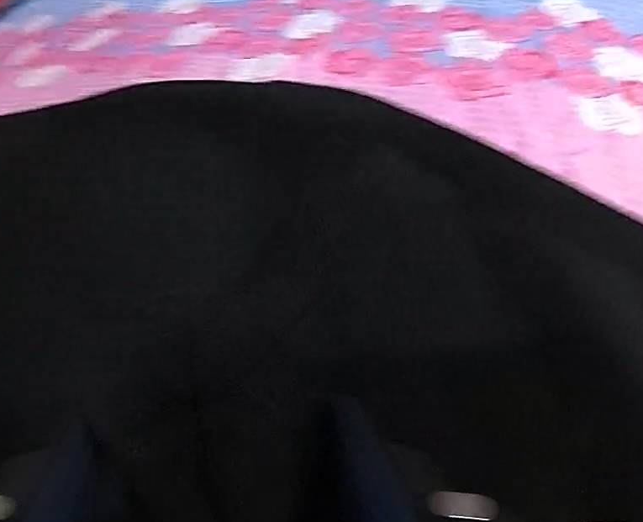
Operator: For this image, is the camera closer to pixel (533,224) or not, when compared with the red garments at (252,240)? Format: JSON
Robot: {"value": null}
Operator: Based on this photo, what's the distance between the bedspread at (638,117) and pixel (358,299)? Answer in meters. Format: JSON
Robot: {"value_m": 0.177}
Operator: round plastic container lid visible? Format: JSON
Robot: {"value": false}
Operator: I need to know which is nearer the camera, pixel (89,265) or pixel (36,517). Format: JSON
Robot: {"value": "pixel (36,517)"}
